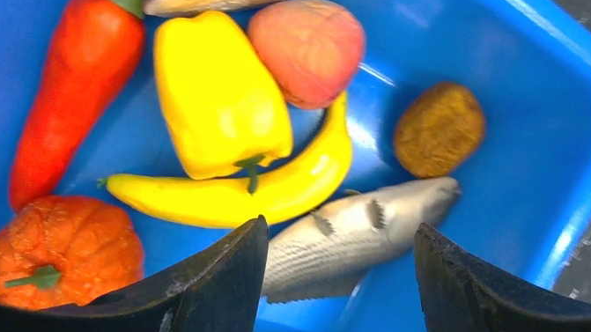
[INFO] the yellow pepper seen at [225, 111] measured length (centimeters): 9.7
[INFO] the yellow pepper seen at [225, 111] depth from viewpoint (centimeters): 19.0
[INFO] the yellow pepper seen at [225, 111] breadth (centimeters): 5.8
